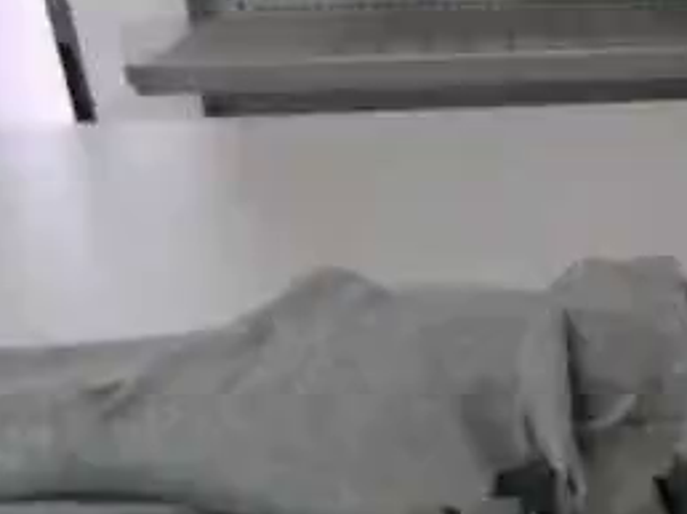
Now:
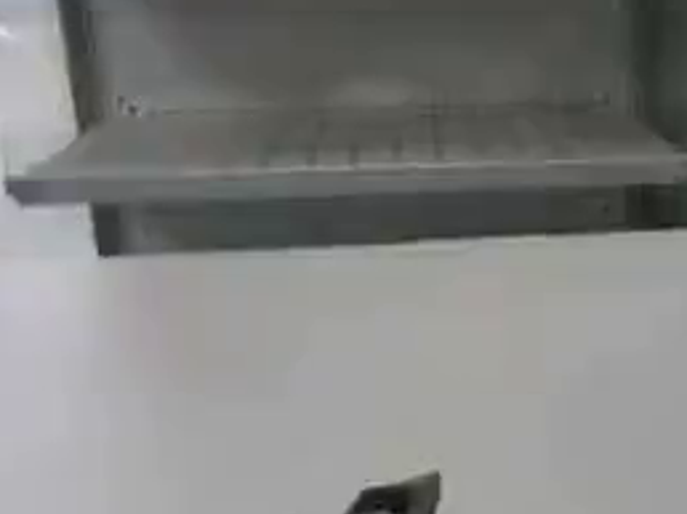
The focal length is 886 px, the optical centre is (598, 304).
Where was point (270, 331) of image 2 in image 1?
[425, 181]
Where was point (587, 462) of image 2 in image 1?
out of view
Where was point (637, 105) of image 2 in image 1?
out of view
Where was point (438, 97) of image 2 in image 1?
out of view
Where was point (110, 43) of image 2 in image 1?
out of view
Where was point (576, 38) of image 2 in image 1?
out of view
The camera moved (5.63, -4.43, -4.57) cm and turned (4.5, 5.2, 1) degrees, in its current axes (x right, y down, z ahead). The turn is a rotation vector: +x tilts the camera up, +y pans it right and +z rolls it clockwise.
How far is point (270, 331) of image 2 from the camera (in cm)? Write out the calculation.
Match in image 1: (425, 181)
Lens distortion: small
Corrected for the turn = (425, 181) rotated by (-4.5, -5.2, -1) degrees = (340, 253)
Shift in y = 253 − 331 = -78 px
Pixels from centre = 253 − 304 = -51 px
Depth = (focal length × move down − pixels from centre × move ahead) ÷ shift = (886 × (-4.43) − (-51) × (-4.57)) ÷ (-78) = (-3924.98 − 233.07) ÷ (-78) = -4158.05 ÷ (-78) = 53.3 cm
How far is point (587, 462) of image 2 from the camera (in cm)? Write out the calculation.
Match in image 1: out of view, so can't triangulate
Estimated depth ≈ 40.0 cm
